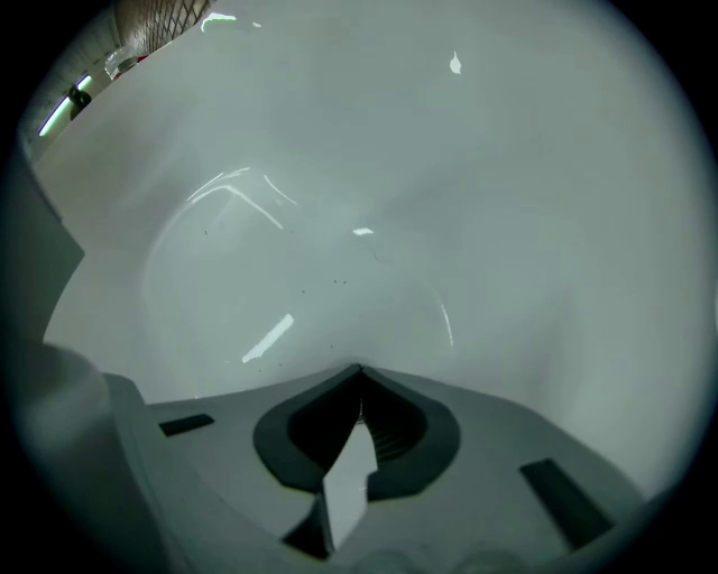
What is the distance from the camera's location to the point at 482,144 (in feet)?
0.311
